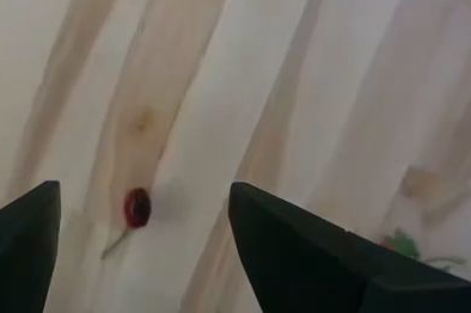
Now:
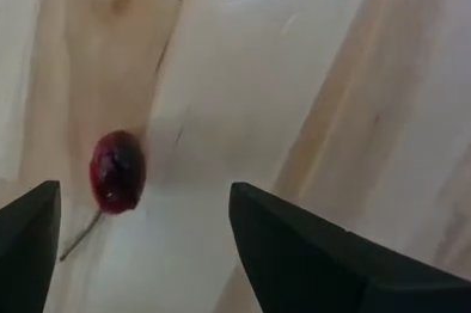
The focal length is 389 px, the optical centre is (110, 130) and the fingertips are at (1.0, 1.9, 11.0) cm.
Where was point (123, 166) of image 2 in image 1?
[142, 203]
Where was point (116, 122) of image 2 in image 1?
[137, 183]
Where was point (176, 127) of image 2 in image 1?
[168, 187]
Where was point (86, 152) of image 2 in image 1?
[120, 198]
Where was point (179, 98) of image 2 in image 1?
[171, 172]
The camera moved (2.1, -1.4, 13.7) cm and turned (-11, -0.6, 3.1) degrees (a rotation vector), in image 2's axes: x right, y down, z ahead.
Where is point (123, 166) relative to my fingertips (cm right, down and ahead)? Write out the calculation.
Same point in image 1: (142, 203)
Lens distortion: small
Corrected for the turn = (142, 203) rotated by (11, 0.6, -3.1) degrees = (147, 126)
Parallax in y = 126 - 166 = -40 px
Pixels from centre = 126 - 130 = -4 px
Depth = (focal length × move down - pixels from centre × move ahead) / parallax = (389 × (-1.4) - (-4) × 13.7) / (-40) = (-544.6 - (-54.8)) / (-40) = -489.8 / (-40) = 12.2 cm
Right of the camera = (x - centre x) × depth / focal length = (123 - 110) × 12.2 / 389 = 0.4 cm
Down from the camera = (y - centre y) × depth / focal length = (166 - 130) × 12.2 / 389 = 1.1 cm
Offset = (right, down, depth) - fingertips = (0.4, 1.1, 12.2) - (1.0, 1.9, 11.0) = (-0.6, -0.8, 1.2) cm
Between the fingers? maybe
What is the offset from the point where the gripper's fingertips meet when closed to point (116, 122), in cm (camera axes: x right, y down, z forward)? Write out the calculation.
Same point in image 1: (137, 183)
Lens distortion: small
Corrected for the turn = (137, 183) rotated by (11, 0.6, -3.1) degrees = (142, 106)
Parallax in x = 142 - 116 = 26 px
Pixels from centre = 142 - 110 = 32 px
Depth = (focal length × move right - pixels from centre × move ahead) / parallax = (389 × 2.1 - 32 × 13.7) / 26 = (816.9 - 438.4) / 26 = 378.5 / 26 = 14.6 cm
Right of the camera = (x - centre x) × depth / focal length = (116 - 110) × 14.6 / 389 = 0.2 cm
Down from the camera = (y - centre y) × depth / focal length = (122 - 130) × 14.6 / 389 = -0.3 cm
Offset = (right, down, depth) - fingertips = (0.2, -0.3, 14.6) - (1.0, 1.9, 11.0) = (-0.8, -2.2, 3.6) cm
Between the fingers? no
